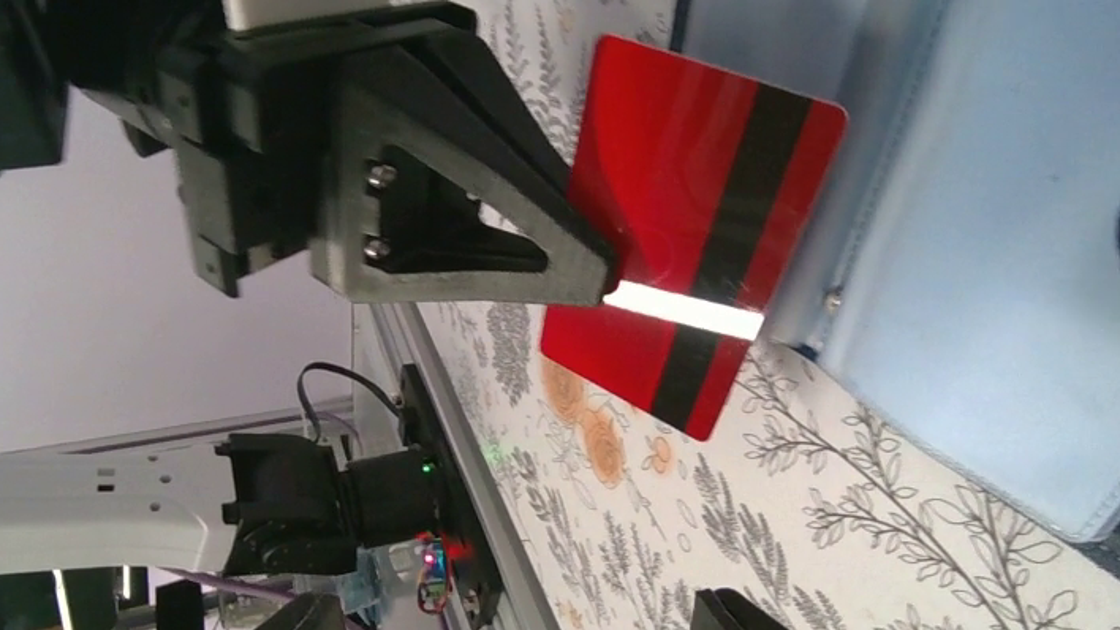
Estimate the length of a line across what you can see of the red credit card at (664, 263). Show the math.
Actual span ≈ 8.2 cm
Edge pixels: (622, 398), (726, 71)
Span in pixels = √((726 − 622)² + (398 − 71)²) = 343 px
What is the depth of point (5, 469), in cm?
34.8
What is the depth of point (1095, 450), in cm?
10.2
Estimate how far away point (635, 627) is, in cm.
27.0
